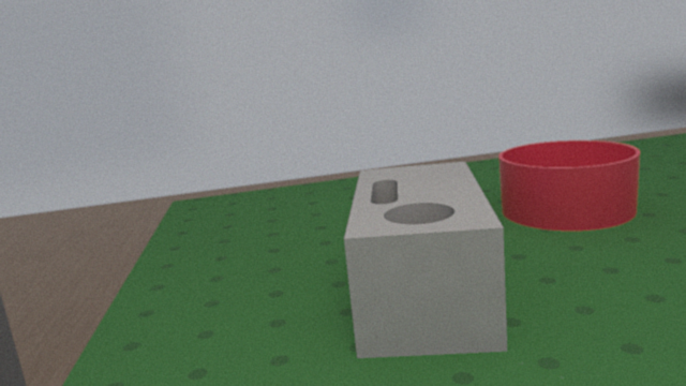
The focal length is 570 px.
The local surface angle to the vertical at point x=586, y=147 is 1°.
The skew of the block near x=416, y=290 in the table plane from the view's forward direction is 6°.
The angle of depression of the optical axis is 15°.
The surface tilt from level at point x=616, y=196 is 89°.
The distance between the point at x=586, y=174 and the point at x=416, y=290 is 0.255 m.
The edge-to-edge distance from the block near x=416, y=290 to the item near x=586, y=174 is 0.075 m.
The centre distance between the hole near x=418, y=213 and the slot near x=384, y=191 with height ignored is 0.065 m.
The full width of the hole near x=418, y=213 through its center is 0.046 m.
